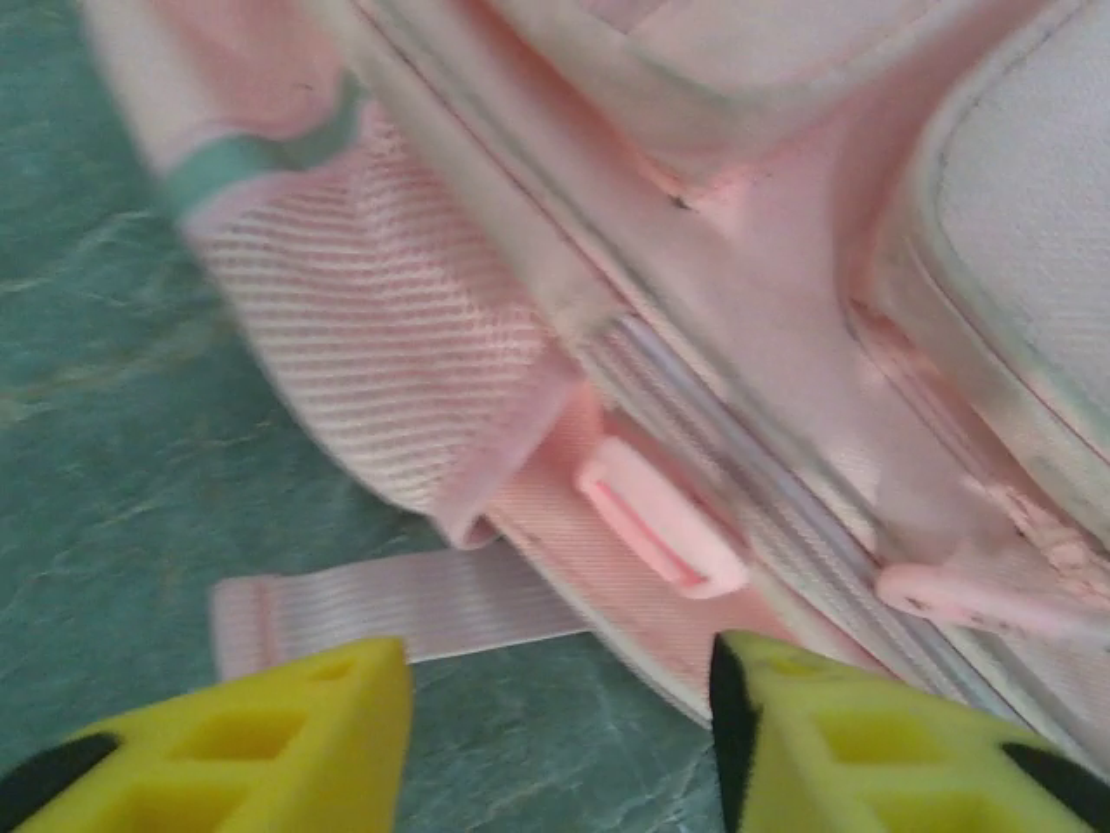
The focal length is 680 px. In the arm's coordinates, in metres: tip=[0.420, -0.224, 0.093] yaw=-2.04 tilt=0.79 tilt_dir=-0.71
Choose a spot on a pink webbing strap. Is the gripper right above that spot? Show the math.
Pink webbing strap: at (399, 608)
Spot straight below the gripper: (486, 656)
Gap right in the picture ~ -0.021 m
Gap up in the picture ~ 0.012 m
Picture right, in the arm's axes = (cos(yaw), sin(yaw)) = (cos(-2.04), sin(-2.04)) = (-0.452, -0.892)
Picture up, in the arm's axes = (-sin(yaw), cos(yaw)) = (0.892, -0.452)
Move = gap right * picture right + gap up * picture up = -0.021 * (-0.452, -0.892) + 0.012 * (0.892, -0.452) = (0.020, 0.013) m
Target = tip + move = (0.420, -0.224) + (0.020, 0.013) = (0.440, -0.211) m
Length of the move = sqrt(0.020**2 + 0.013**2) = 0.024 m
Lined up (within 0.02 m)? 0.024 >= 0.02, so no
